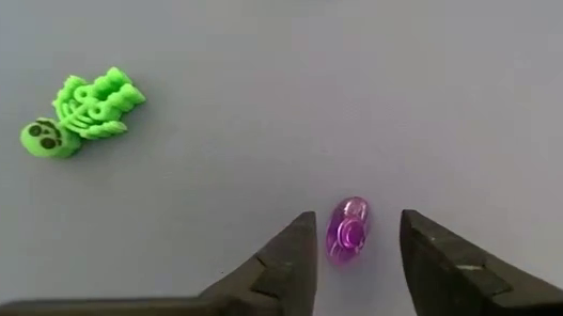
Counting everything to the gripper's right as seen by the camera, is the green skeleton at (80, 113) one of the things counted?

No.

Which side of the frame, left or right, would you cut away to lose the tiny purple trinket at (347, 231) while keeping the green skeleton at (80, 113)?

Right.

